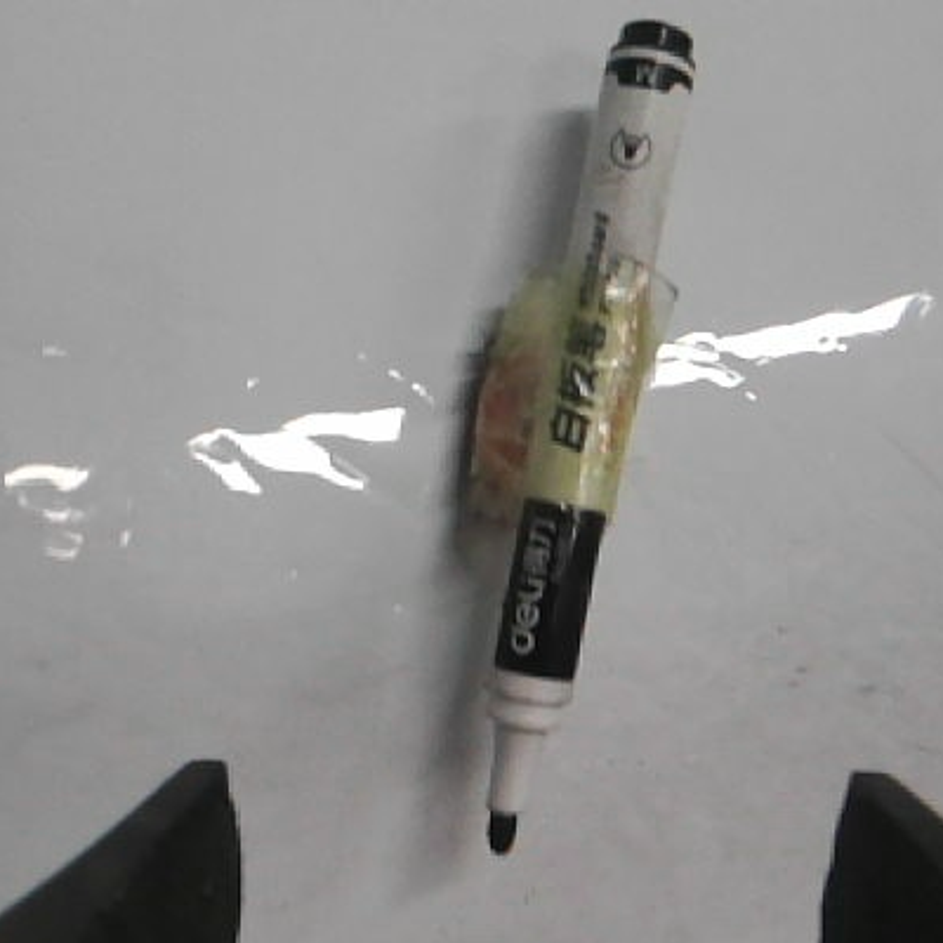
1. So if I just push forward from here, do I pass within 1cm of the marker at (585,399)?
No.
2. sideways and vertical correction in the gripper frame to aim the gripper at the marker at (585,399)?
0.8cm to the right, then 2.4cm up.
